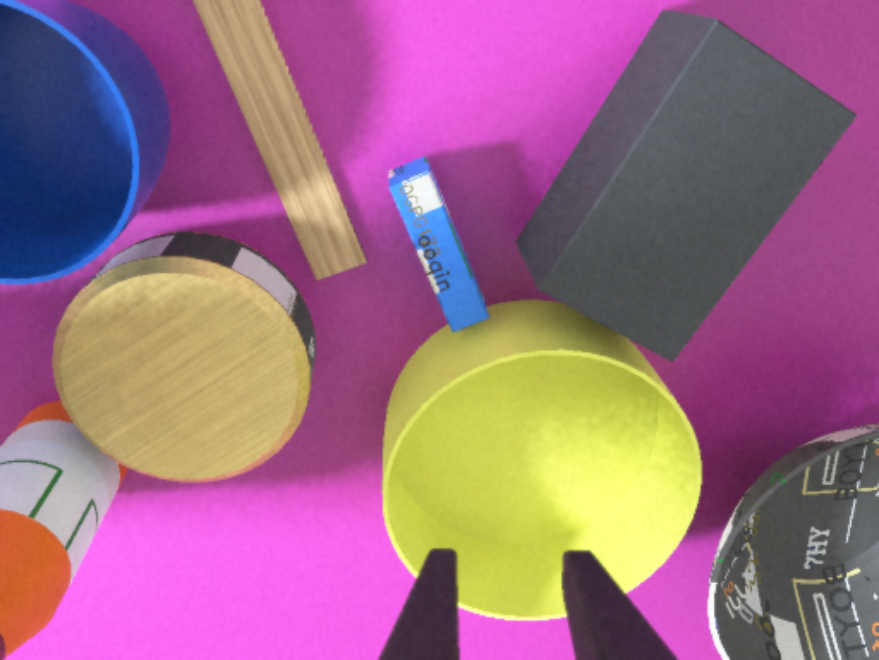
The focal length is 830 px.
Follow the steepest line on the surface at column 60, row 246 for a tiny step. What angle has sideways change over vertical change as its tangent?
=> approx. 3 deg
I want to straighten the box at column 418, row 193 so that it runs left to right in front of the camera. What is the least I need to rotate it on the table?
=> approx. 68 deg
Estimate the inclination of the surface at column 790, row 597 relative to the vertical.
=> approx. 40 deg
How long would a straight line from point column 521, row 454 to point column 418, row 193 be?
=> approx. 12 centimeters
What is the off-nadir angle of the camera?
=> approx. 24 deg
